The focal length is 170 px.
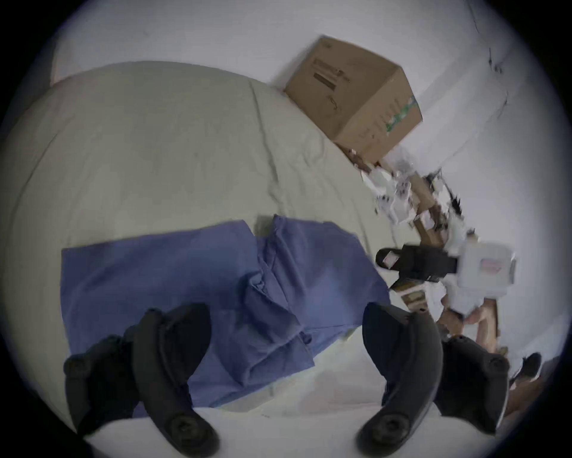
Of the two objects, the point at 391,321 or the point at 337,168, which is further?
the point at 337,168

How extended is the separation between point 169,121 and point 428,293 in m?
1.10

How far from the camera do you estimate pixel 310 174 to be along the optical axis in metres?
0.37

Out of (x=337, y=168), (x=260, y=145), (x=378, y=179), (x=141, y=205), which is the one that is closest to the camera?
(x=141, y=205)

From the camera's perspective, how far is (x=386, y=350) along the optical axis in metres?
0.06

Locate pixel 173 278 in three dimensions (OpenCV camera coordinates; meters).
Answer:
(-0.105, 0.045, 0.131)

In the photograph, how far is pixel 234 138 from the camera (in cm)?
29.0

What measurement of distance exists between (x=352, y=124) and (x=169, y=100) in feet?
2.31

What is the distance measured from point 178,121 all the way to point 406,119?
106.3cm

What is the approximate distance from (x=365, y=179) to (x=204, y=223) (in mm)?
654

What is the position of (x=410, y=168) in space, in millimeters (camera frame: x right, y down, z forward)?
(945, -464, 1012)

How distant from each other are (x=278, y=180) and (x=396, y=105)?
0.80 metres

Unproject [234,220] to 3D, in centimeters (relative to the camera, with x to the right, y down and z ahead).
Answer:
(-6.3, -1.1, 20.1)

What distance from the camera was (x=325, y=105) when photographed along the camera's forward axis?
68.1 centimetres

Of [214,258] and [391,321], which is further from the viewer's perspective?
[214,258]

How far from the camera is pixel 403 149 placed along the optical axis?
0.99 metres

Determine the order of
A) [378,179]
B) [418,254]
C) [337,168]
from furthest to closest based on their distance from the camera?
[378,179], [337,168], [418,254]

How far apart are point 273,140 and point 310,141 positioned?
0.19 meters

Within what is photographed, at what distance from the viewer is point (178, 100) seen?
0.871ft

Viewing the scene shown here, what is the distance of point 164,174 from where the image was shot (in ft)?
0.57

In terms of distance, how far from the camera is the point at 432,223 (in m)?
1.10

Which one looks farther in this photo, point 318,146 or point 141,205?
point 318,146

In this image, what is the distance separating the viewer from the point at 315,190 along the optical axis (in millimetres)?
348
